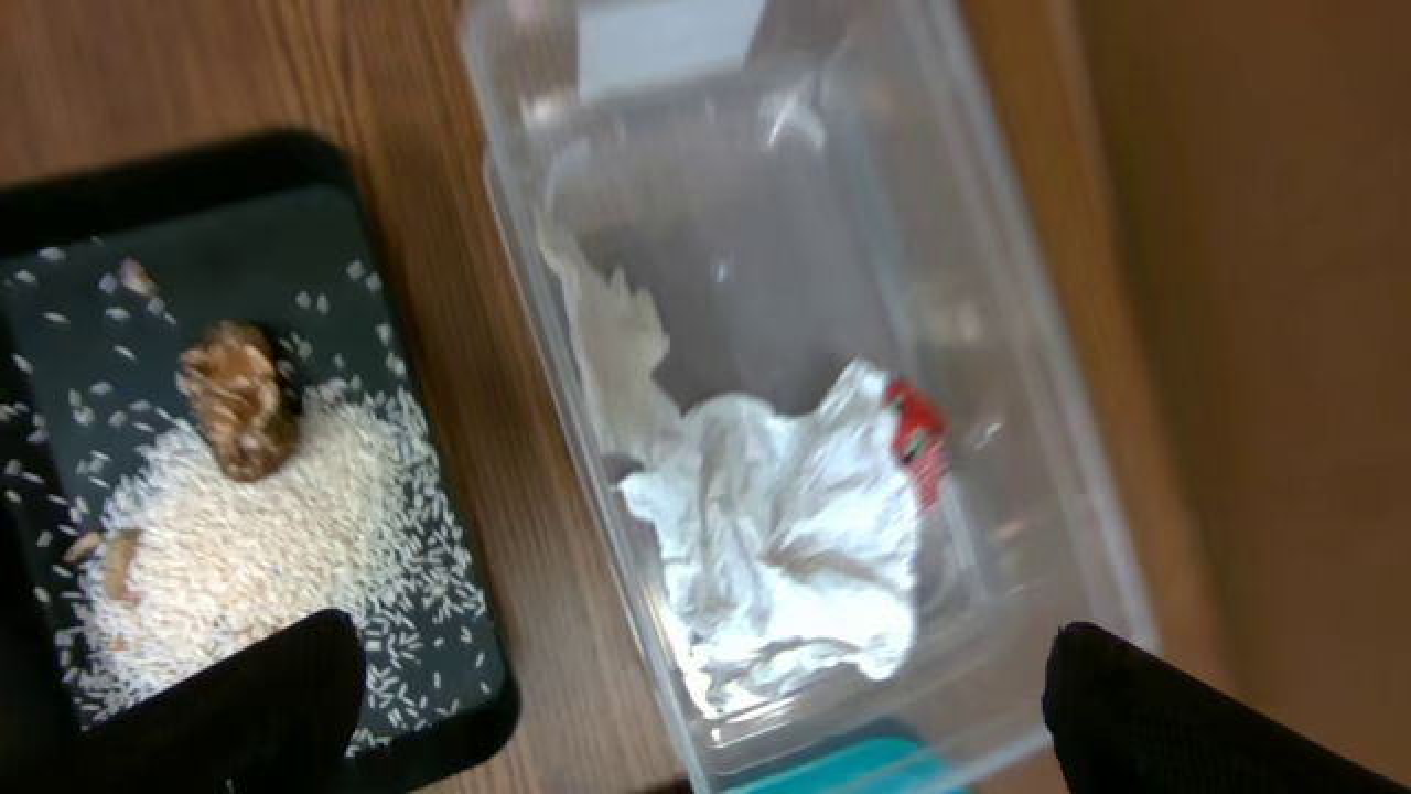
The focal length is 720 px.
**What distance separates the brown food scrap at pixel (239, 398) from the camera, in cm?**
29.6cm

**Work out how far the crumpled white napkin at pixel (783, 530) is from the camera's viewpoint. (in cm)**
32.3cm

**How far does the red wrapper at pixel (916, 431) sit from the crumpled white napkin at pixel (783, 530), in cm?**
7.4cm

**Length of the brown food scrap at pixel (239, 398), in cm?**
6.5cm

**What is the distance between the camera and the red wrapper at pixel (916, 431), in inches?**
12.6in

